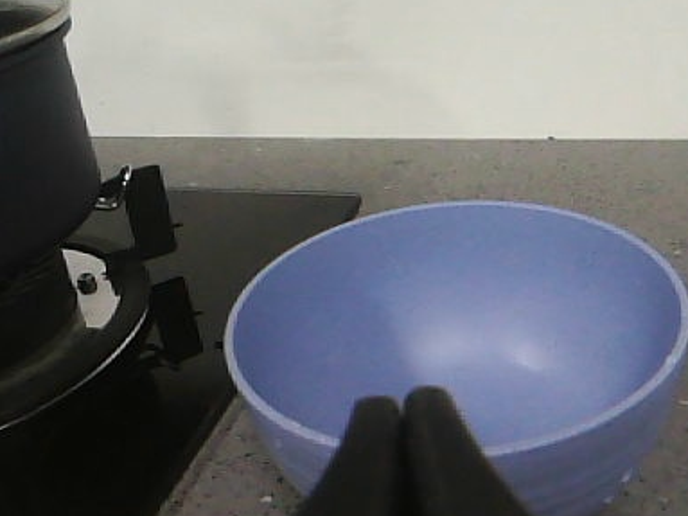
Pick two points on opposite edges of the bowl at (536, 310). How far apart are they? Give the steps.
Real span ≈ 14.0 cm
Edges: (230, 316), (674, 390)
Apparent span = sqrt((674 - 230)^2 + (390 - 316)^2) = 450 px
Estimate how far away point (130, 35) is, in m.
0.620
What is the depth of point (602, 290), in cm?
33.1
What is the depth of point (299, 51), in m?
0.603
